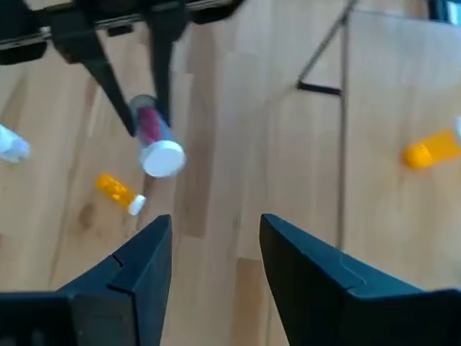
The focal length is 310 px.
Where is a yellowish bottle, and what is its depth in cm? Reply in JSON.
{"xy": [109, 185], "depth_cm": 39.9}
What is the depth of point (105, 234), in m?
0.391
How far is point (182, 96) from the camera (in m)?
0.441
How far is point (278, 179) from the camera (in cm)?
41.8
